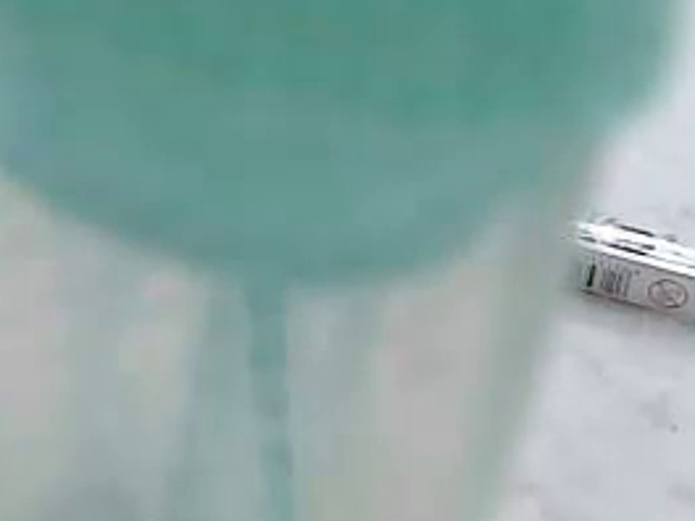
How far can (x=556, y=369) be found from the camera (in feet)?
1.004

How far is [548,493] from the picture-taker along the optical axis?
0.909 feet

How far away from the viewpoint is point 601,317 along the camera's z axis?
320 mm

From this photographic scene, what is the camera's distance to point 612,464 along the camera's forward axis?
28.3 centimetres
